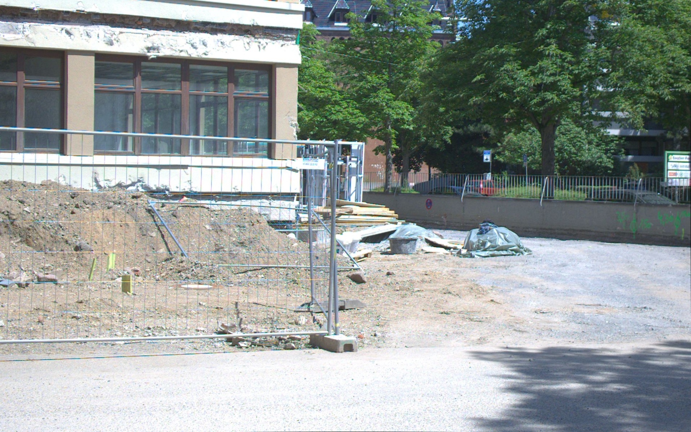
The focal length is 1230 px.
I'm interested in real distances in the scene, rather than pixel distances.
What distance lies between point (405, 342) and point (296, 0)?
22056 mm

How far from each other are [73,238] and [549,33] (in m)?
26.0

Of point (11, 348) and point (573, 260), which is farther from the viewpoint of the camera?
point (573, 260)

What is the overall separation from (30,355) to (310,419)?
11.7 feet

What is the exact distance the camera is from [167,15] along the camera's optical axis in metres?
31.5

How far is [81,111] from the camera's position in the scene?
30481 mm

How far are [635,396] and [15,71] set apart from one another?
2889 cm

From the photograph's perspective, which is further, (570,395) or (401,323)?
(401,323)

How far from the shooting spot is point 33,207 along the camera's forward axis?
65.1 feet

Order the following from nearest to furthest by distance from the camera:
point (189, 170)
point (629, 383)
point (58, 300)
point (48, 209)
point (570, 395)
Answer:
point (570, 395), point (629, 383), point (58, 300), point (48, 209), point (189, 170)

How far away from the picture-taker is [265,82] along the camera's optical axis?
33.4m

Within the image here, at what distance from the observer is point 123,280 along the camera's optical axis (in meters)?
17.9

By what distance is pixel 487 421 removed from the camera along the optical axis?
335 inches

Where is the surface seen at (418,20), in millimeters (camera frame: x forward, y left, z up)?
(53177, -3237, 8183)

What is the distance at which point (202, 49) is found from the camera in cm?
3203

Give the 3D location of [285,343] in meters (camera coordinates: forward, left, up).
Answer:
(11.95, 0.56, -1.27)

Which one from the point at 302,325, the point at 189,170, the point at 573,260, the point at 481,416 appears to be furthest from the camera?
the point at 189,170

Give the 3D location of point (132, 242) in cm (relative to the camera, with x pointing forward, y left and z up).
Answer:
(1993, 341, -49)

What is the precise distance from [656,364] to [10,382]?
5.81 meters

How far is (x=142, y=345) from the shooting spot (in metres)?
11.8

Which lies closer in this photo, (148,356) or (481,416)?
(481,416)

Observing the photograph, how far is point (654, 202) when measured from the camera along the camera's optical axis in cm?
3483

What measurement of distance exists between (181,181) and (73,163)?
2.90m
